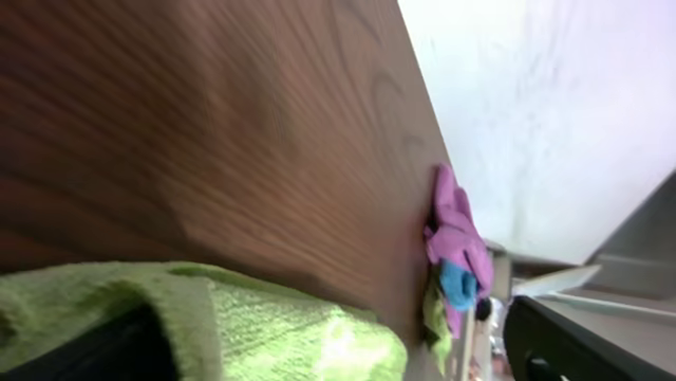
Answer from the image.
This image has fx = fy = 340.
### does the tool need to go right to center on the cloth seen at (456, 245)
yep

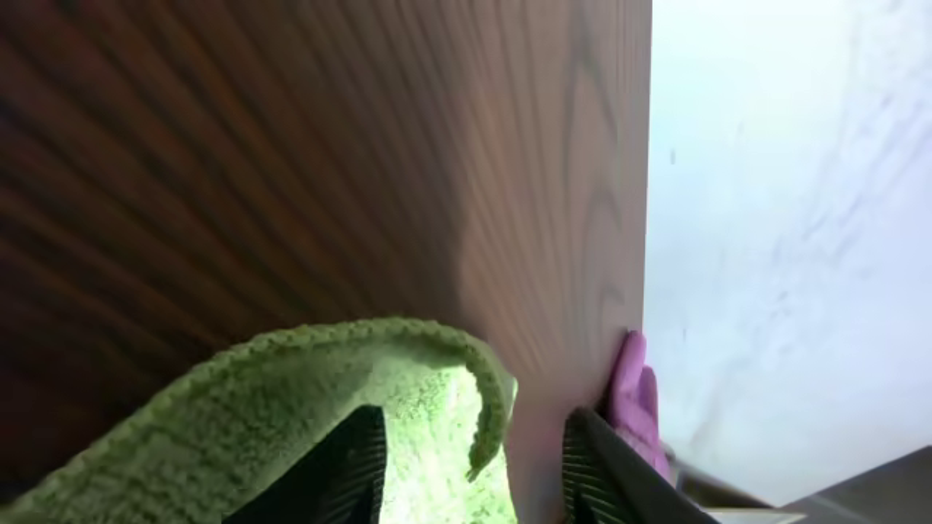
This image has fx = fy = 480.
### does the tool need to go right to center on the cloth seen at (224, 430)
nope

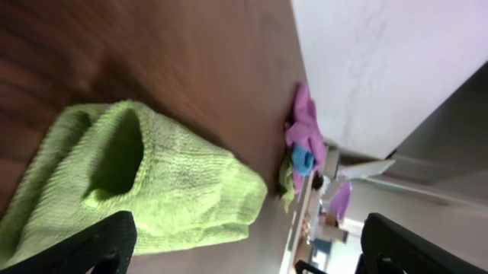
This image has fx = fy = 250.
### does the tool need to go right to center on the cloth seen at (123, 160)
nope

